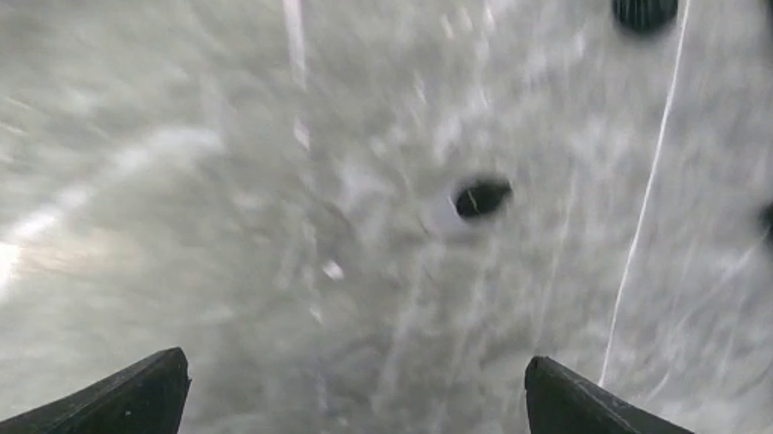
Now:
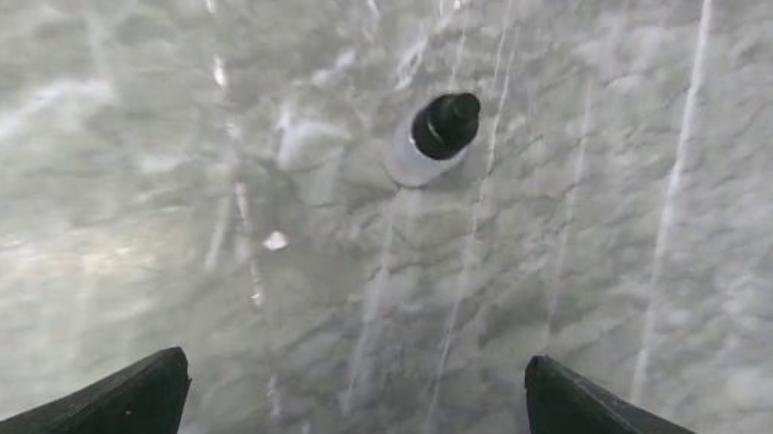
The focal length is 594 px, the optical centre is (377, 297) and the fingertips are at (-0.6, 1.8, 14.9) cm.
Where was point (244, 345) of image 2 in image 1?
[302, 351]
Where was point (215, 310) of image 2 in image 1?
[283, 322]
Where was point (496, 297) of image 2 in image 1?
[495, 329]
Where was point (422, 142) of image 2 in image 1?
[450, 204]
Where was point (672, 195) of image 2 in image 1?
[630, 263]
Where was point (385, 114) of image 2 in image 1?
[424, 180]
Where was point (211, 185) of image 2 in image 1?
[288, 222]
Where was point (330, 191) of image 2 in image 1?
[378, 235]
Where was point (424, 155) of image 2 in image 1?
[449, 214]
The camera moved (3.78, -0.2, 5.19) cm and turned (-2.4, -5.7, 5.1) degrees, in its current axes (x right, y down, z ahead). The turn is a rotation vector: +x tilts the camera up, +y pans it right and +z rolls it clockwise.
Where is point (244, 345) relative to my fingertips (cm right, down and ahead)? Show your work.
Match in image 1: (302, 351)
Lens distortion: small
Corrected for the turn = (302, 351) rotated by (2.4, 5.7, -5.1) degrees = (365, 329)
Disparity in x = 365 - 244 = 121 px
Pixels from centre = 365 - 377 = -12 px
Depth = (focal length × move right - pixels from centre × move ahead) / disparity = (594 × 3.78 - (-12) × 5.19) / 121 = (2245.32 - (-62.28)) / 121 = 2307.6 / 121 = 19.1 cm
Right of the camera = (x - centre x) × depth / focal length = (244 - 377) × 19.1 / 594 = -4.3 cm
Down from the camera = (y - centre y) × depth / focal length = (345 - 297) × 19.1 / 594 = 1.5 cm
Offset = (right, down, depth) - fingertips = (-4.3, 1.5, 19.1) - (-0.6, 1.8, 14.9) = (-3.7, -0.3, 4.2) cm
Would the fingertips close on that exact spot? no
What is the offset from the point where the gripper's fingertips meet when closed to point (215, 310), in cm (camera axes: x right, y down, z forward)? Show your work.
Match in image 1: (283, 322)
Lens distortion: small
Corrected for the turn = (283, 322) rotated by (2.4, 5.7, -5.1) degrees = (344, 303)
Disparity in x = 344 - 215 = 129 px
Pixels from centre = 344 - 377 = -33 px
Depth = (focal length × move right - pixels from centre × move ahead) / disparity = (594 × 3.78 - (-33) × 5.19) / 129 = (2245.32 - (-171.27)) / 129 = 2416.59 / 129 = 18.7 cm
Right of the camera = (x - centre x) × depth / focal length = (215 - 377) × 18.7 / 594 = -5.1 cm
Down from the camera = (y - centre y) × depth / focal length = (310 - 297) × 18.7 / 594 = 0.4 cm
Offset = (right, down, depth) - fingertips = (-5.1, 0.4, 18.7) - (-0.6, 1.8, 14.9) = (-4.5, -1.4, 3.8) cm
Would the fingertips close on that exact spot? no
